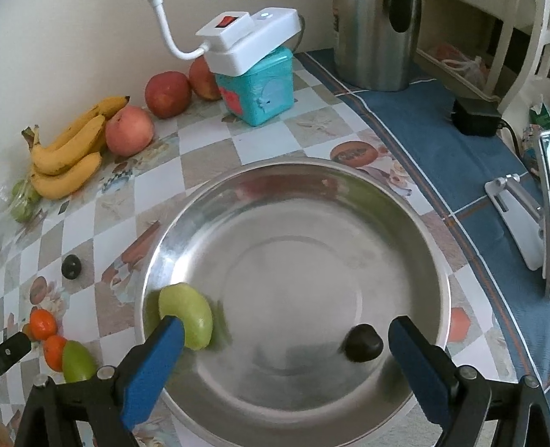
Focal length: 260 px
(1) Compute the depth of point (482,264) in camera coordinates. (in m) Round it.
Solution: Estimated at 0.18 metres.
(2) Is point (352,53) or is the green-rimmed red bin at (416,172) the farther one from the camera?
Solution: I don't see a green-rimmed red bin.
(3) Give the pixel coordinates of a light green mango.
Solution: (191,315)
(4) Give the pixel coordinates of a dark plum.
Solution: (364,342)
(5) Camera distance of the steel bowl at (370,192) (m)? Round it.
Solution: Roughly 0.20 metres from the viewpoint.
(6) Locate a white power strip and estimate the distance from the camera (m).
Solution: (247,48), 0.21 metres
(7) I want to know how far point (355,109) is from the camera. (in m) Round it.
Solution: That's 0.30 metres.
